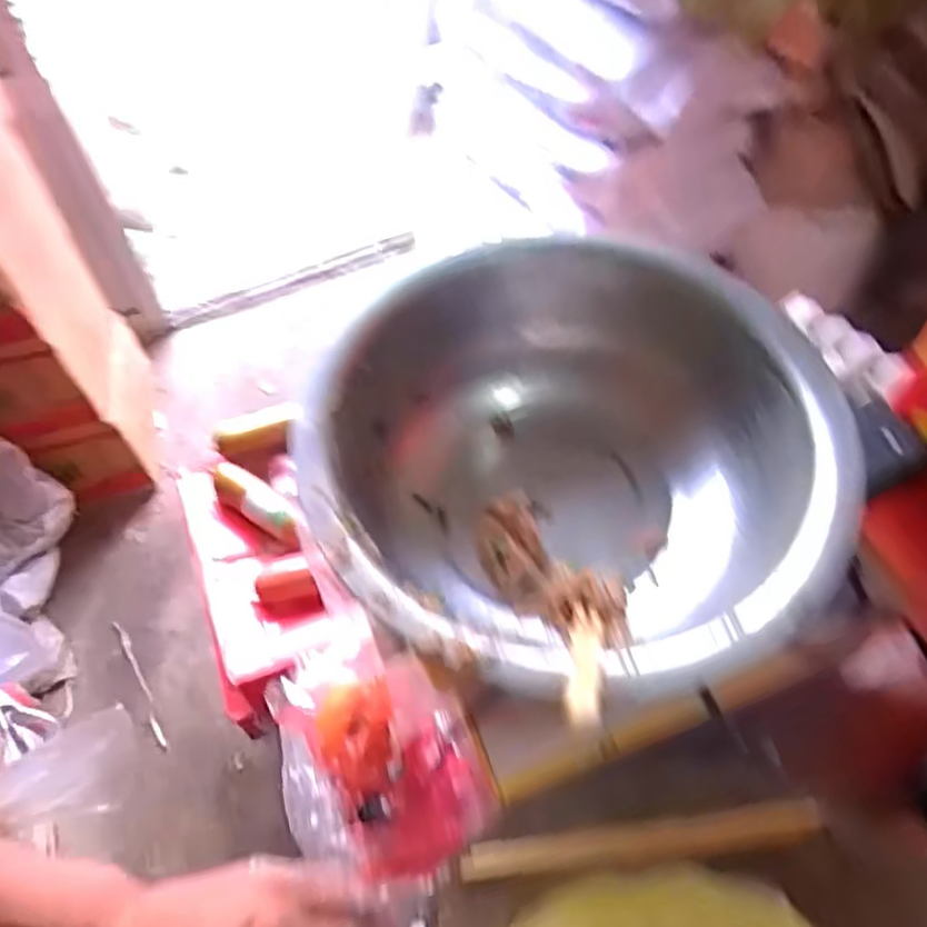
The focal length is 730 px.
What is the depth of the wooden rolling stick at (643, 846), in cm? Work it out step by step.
Opposite edges: (460, 868), (823, 818)
Real size ≈ 22.4 cm
Size in the image = √((823 - 460)² + (868 - 818)²) = 366 px
Depth = focal length × real size / size in the image = 730 × 22.4 / 366 = 44.7 cm
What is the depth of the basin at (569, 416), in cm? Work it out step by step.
Opposite edges: (293, 463), (864, 463)
Real size ≈ 37.8 cm
Size in the image = 864 - 293 = 571 px
Depth = focal length × real size / size in the image = 730 × 37.8 / 571 = 48.3 cm
